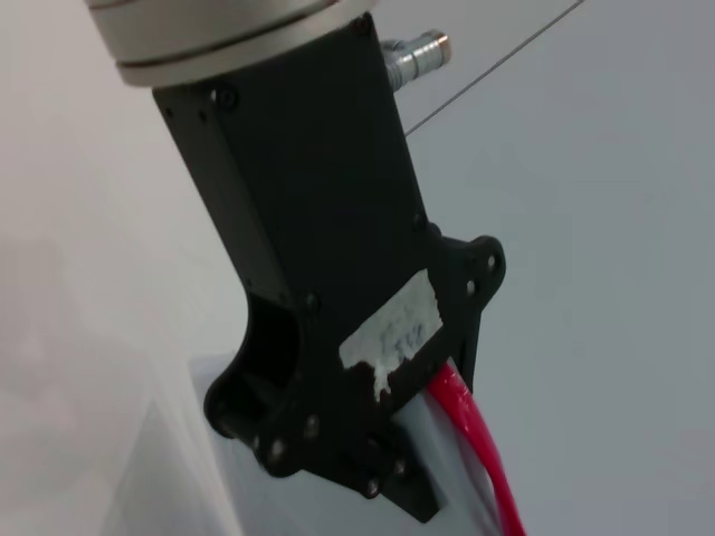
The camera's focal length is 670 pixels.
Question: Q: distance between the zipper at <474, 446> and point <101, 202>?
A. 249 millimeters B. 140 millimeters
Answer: A. 249 millimeters

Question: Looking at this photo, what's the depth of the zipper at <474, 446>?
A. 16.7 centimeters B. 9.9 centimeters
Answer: A. 16.7 centimeters

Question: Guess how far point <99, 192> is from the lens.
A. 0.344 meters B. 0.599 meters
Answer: A. 0.344 meters

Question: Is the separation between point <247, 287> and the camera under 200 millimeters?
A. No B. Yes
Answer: B. Yes

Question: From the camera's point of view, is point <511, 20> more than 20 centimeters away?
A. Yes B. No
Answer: A. Yes

